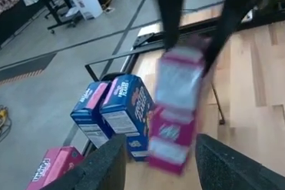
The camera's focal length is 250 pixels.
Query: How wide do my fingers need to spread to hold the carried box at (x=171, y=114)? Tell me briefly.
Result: About 0.034 m across.
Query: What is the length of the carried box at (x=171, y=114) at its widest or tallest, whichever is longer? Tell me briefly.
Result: Approximately 0.105 m.
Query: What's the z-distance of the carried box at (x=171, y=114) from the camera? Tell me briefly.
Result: About 0.204 m.
